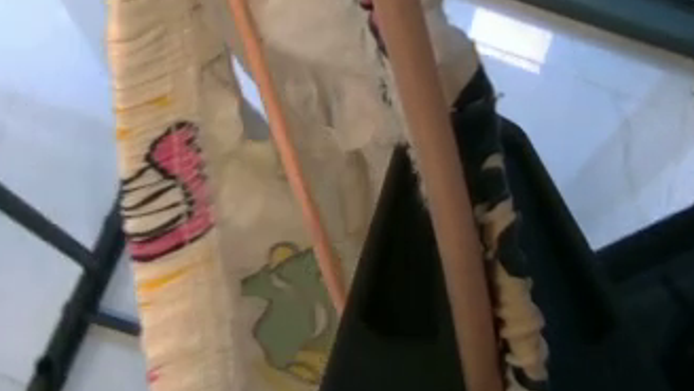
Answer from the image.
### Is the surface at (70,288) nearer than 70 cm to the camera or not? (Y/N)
N

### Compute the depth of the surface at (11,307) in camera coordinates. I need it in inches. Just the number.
42.3

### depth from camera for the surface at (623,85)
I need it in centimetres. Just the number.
121.9

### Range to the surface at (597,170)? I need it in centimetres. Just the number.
116.0

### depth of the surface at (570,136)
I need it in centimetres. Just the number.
117.6

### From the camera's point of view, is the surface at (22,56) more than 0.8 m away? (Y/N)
Y

